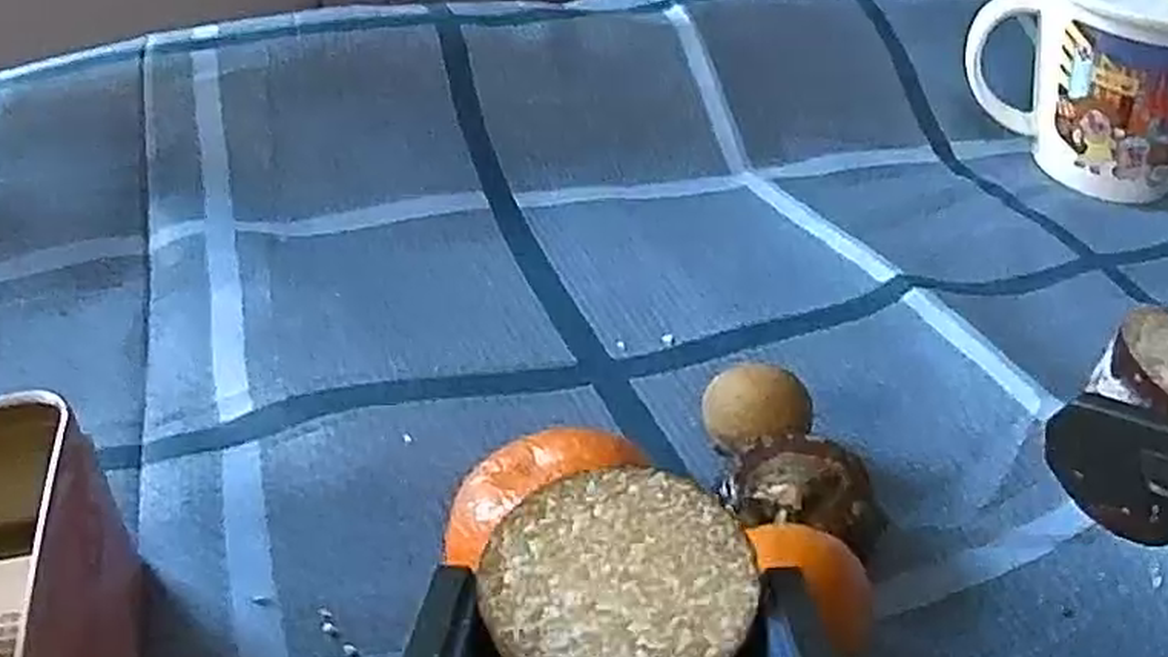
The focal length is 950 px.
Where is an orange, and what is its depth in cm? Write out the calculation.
Pixel: (568, 444)
Endpoints: (445, 534), (612, 433)
Size in pixels = √((612 − 445)² + (534 − 433)²) = 195 px
Actual size ≈ 3.9 cm
Depth = focal length × actual size ÷ size in pixels = 950 × 3.9 ÷ 195 = 19.0 cm
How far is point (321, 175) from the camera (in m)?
0.34
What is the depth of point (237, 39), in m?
0.36
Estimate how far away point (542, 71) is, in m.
0.38
